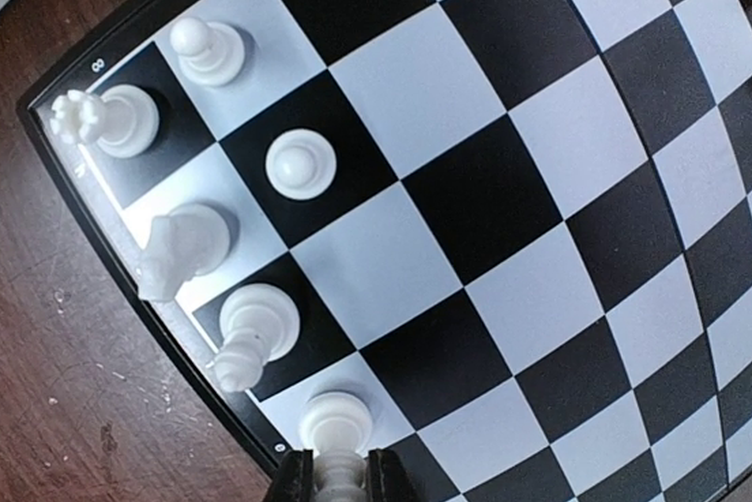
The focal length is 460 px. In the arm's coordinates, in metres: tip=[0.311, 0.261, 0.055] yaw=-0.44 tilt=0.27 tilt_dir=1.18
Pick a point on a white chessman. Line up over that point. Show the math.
White chessman: at (335, 427)
Spot straight below the gripper: (340, 473)
Gap right in the image ≈ -0.001 m
Gap up in the image ≈ 0.003 m
Image right, in the arm's axes = (cos(yaw), sin(yaw)) = (cos(-0.44), sin(-0.44)) = (0.905, -0.426)
Image up, in the arm's axes = (-sin(yaw), cos(yaw)) = (0.426, 0.905)
Move = gap right · image right + gap up · image up = -0.001 · (0.905, -0.426) + 0.003 · (0.426, 0.905) = (0.000, 0.003) m
Target = tip + move = (0.311, 0.261) + (0.000, 0.003) = (0.311, 0.264) m
Length of the move = √(0.000² + 0.003²) = 0.003 m
Lined up before the move (within 0.02 m)? 0.003 < 0.02, so yes
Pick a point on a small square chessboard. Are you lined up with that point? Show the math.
Small square chessboard: at (488, 175)
Spot straight below the gripper: (340, 473)
Gap right in the image ≈ 0.037 m
Gap up in the image ≈ 0.063 m
Image right, in the arm's axes = (cos(yaw), sin(yaw)) = (cos(-0.44), sin(-0.44)) = (0.905, -0.426)
Image up, in the arm's axes = (-sin(yaw), cos(yaw)) = (0.426, 0.905)
Move = gap right · image right + gap up · image up = 0.037 · (0.905, -0.426) + 0.063 · (0.426, 0.905) = (0.060, 0.041) m
Target = tip + move = (0.311, 0.261) + (0.060, 0.041) = (0.371, 0.302) m
Length of the move = √(0.060² + 0.041²) = 0.073 m
Lined up (within 0.02 m)? 0.073 ≥ 0.02, so no
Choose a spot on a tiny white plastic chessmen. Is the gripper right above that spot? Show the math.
Tiny white plastic chessmen: at (301, 161)
Spot straight below the gripper: (340, 473)
Gap right in the image ≈ -0.008 m
Gap up in the image ≈ 0.066 m
Image right, in the arm's axes = (cos(yaw), sin(yaw)) = (cos(-0.44), sin(-0.44)) = (0.905, -0.426)
Image up, in the arm's axes = (-sin(yaw), cos(yaw)) = (0.426, 0.905)
Move = gap right · image right + gap up · image up = -0.008 · (0.905, -0.426) + 0.066 · (0.426, 0.905) = (0.021, 0.063) m
Target = tip + move = (0.311, 0.261) + (0.021, 0.063) = (0.332, 0.324) m
Length of the move = √(0.021² + 0.063²) = 0.066 m
Lined up (within 0.02 m)? 0.066 ≥ 0.02, so no
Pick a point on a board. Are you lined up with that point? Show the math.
Board: at (529, 175)
Spot straight below the gripper: (340, 473)
Gap right in the image ≈ 0.048 m
Gap up in the image ≈ 0.063 m
Image right, in the arm's axes = (cos(yaw), sin(yaw)) = (cos(-0.44), sin(-0.44)) = (0.905, -0.426)
Image up, in the arm's axes = (-sin(yaw), cos(yaw)) = (0.426, 0.905)
Move = gap right · image right + gap up · image up = 0.048 · (0.905, -0.426) + 0.063 · (0.426, 0.905) = (0.070, 0.037) m
Target = tip + move = (0.311, 0.261) + (0.070, 0.037) = (0.381, 0.298) m
Length of the move = √(0.070² + 0.037²) = 0.079 m
Lined up (within 0.02 m)? 0.079 ≥ 0.02, so no
